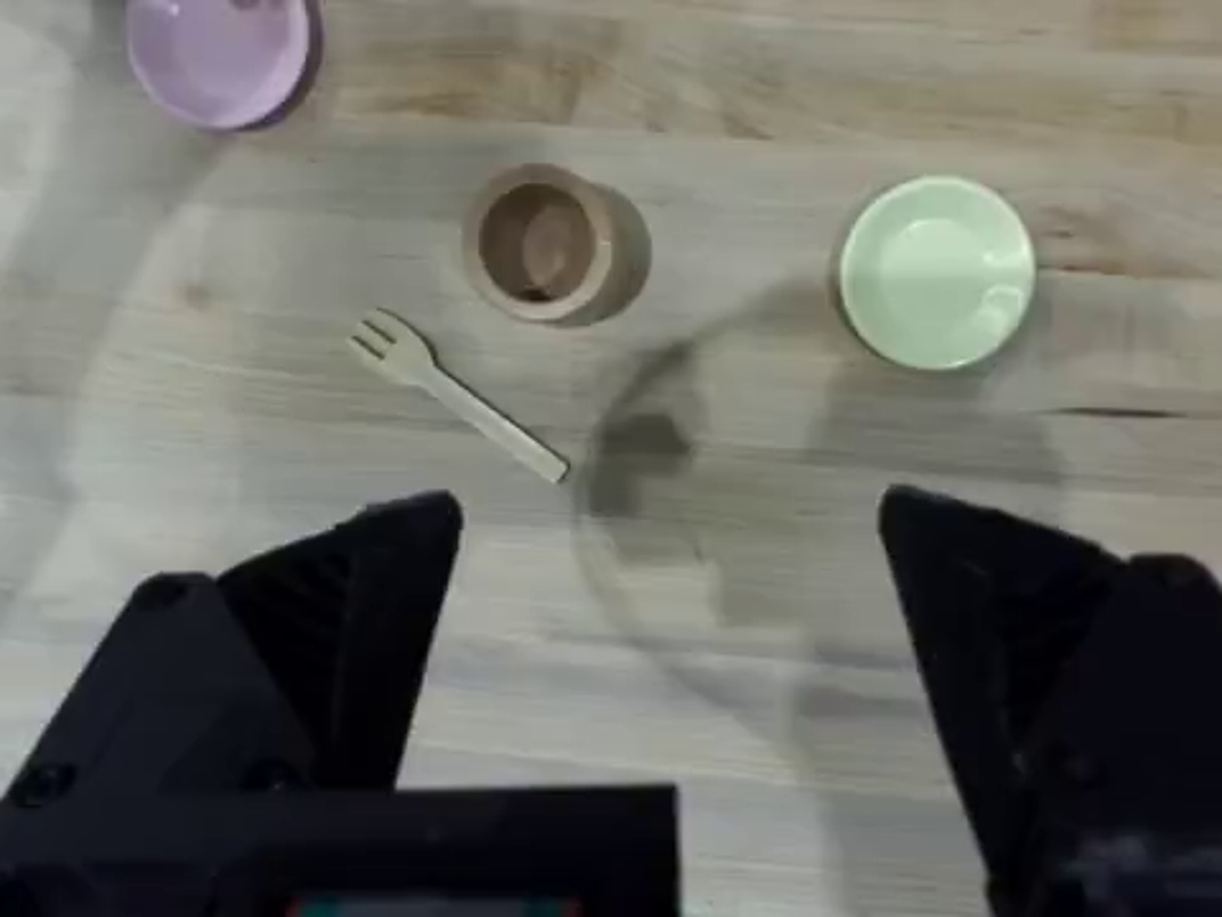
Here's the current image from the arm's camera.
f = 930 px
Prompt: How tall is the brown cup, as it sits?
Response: Its top is 60 mm up.

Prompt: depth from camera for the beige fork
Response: It's 414 mm away.

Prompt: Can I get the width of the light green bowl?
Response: It measures about 81 mm.

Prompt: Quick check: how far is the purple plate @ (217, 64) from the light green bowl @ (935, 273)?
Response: About 320 mm, straight-line.

